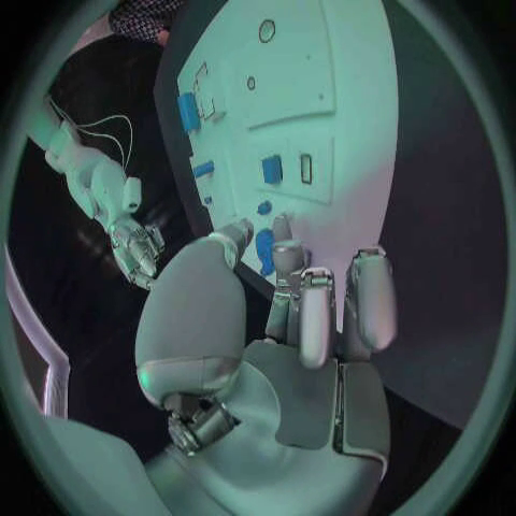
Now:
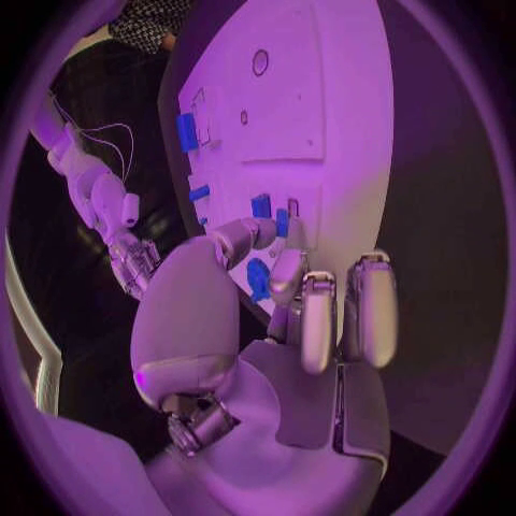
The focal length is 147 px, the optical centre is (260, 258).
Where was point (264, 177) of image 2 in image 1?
[274, 139]
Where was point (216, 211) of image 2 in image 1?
[221, 186]
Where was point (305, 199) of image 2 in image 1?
[318, 152]
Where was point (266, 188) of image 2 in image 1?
[276, 149]
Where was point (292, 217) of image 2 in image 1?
[305, 173]
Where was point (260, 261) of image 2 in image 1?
[270, 232]
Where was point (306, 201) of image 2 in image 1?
[319, 154]
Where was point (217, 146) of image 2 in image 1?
[222, 119]
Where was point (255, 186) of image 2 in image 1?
[264, 150]
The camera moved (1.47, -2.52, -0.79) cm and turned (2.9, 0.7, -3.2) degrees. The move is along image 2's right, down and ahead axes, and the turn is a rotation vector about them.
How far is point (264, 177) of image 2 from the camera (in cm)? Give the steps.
In image 1: (274, 139)
Lens distortion: too large to triangulate
Depth ≈ 15.7 cm
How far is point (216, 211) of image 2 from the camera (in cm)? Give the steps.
In image 1: (221, 186)
Lens distortion: too large to triangulate
Depth ≈ 27.8 cm
